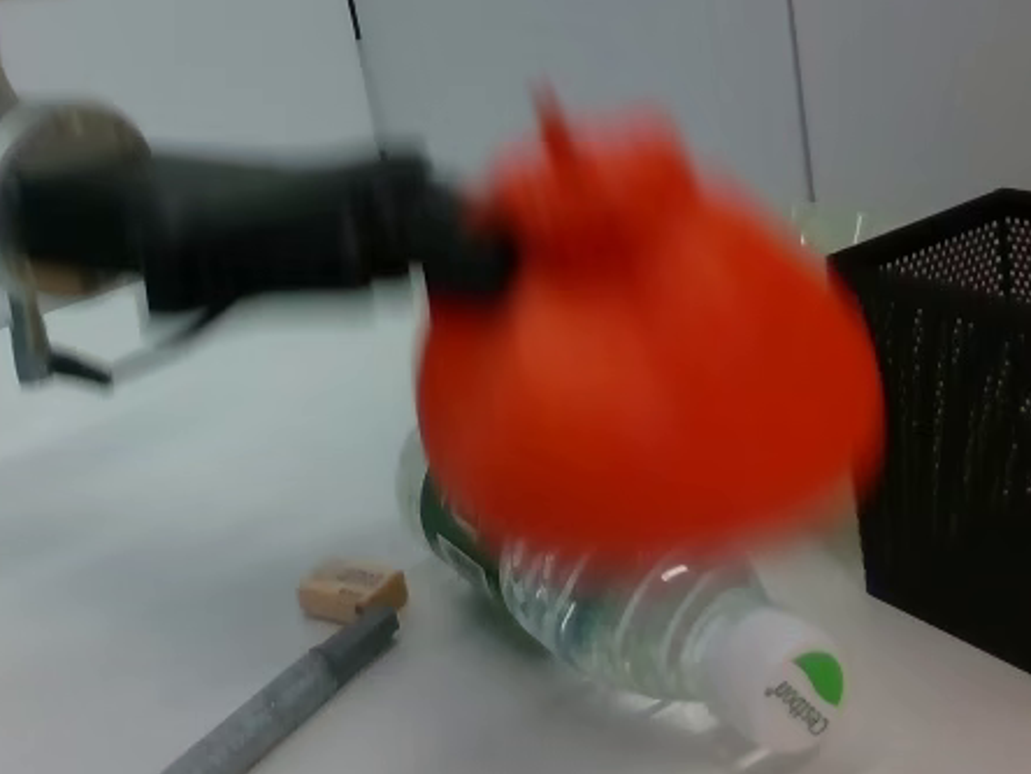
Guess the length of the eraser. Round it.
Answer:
Approximately 4 cm
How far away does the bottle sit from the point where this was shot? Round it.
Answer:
Approximately 38 cm
